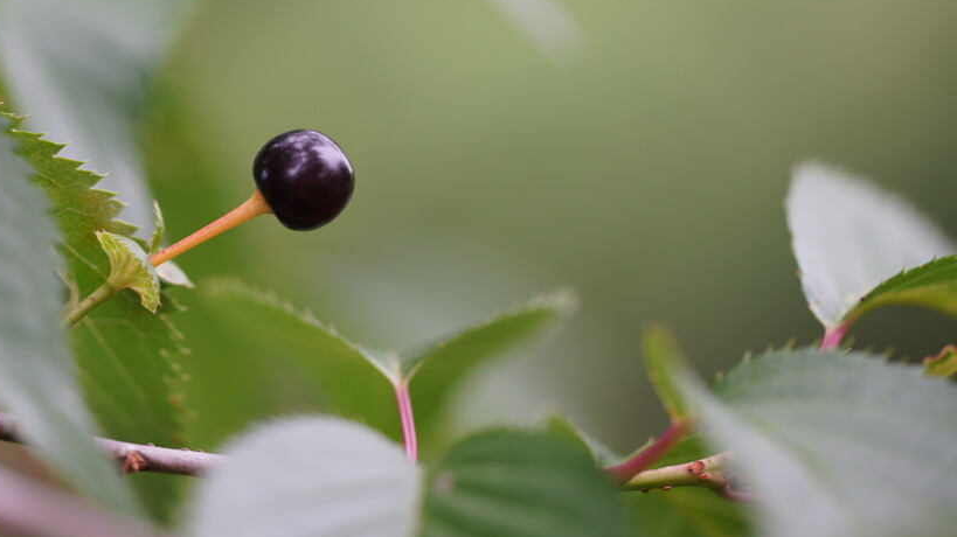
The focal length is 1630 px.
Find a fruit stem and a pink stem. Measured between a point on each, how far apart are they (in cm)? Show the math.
Fruit stem: pixel (170, 252), depth: about 15.3 cm
Pink stem: pixel (407, 419), depth: about 17.1 cm
Gap in the image plane: about 2.9 cm
Depth gap = 17.1 - 15.3 = 1.8 cm
Total distance = sqrt(gap in the image plane^2 + depth gap^2) = sqrt(2.9^2 + 1.8^2) = 3.4 cm
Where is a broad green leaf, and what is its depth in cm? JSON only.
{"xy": [118, 325], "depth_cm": 16.2}
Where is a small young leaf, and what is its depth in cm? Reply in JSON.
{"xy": [130, 269], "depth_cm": 15.0}
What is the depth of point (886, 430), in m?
0.137
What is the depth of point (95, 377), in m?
0.165
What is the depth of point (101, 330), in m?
0.163
